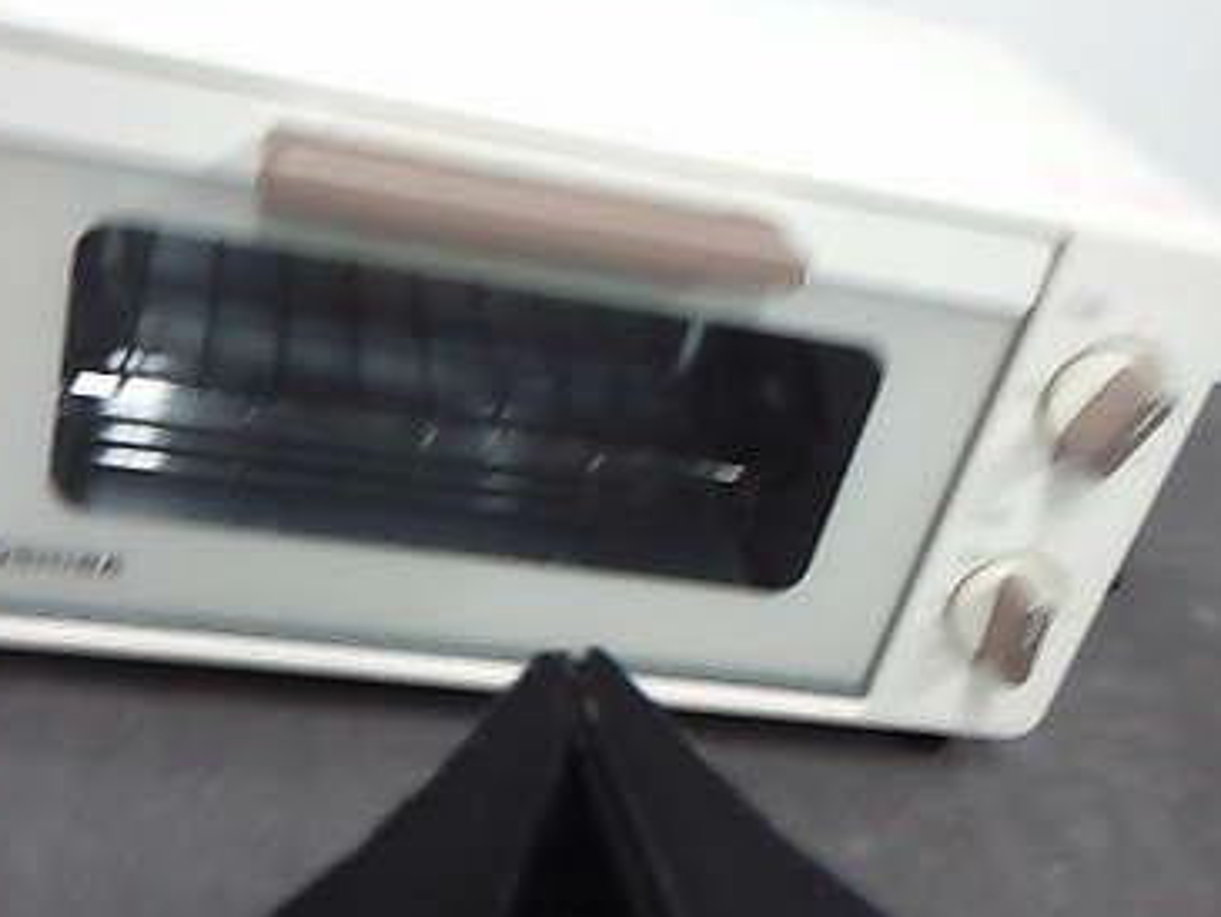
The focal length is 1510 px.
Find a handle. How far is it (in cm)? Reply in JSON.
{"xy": [369, 189], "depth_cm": 35.3}
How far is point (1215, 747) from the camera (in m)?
0.572
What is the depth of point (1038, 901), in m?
0.474
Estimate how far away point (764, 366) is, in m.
0.425
